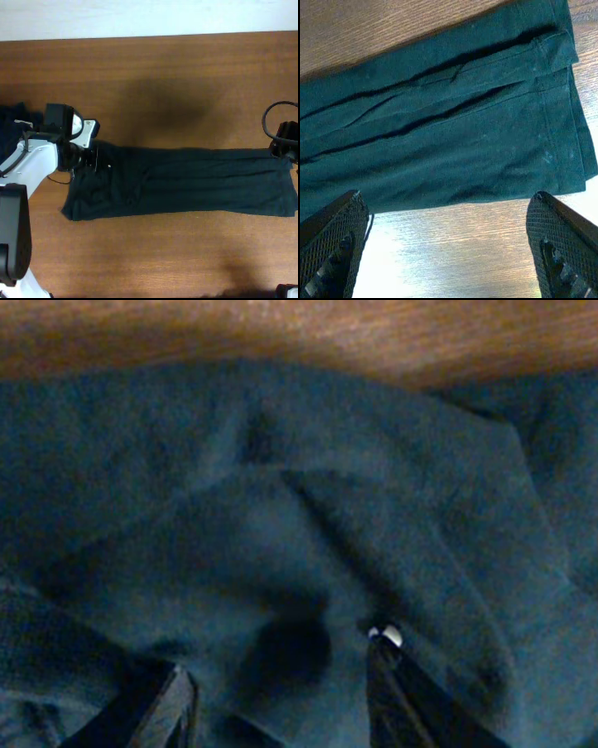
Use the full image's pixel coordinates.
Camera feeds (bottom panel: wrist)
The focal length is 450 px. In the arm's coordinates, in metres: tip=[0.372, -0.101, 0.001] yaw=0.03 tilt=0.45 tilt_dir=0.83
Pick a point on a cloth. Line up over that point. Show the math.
Cloth: pixel (285, 499)
Spot straight below the gripper: (270, 642)
Offset right in the image ≈ 0.002 m
Offset up in the image ≈ 0.033 m
Image right, in the arm's axes = (cos(yaw), sin(yaw)) = (cos(0.03), sin(0.03)) = (1.000, 0.030)
Image up, in the arm's axes = (-sin(yaw), cos(yaw)) = (-0.030, 1.000)
Move = offset right × image right + offset up × image up = 0.002 × (1.000, 0.030) + 0.033 × (-0.030, 1.000) = (0.001, 0.033) m
New position = tip + move = (0.372, -0.101) + (0.001, 0.033) = (0.373, -0.068) m
Length of the move = √(0.001² + 0.033²) = 0.033 m
Lined up before moving (within 0.02 m)? 0.033 ≥ 0.02, so no
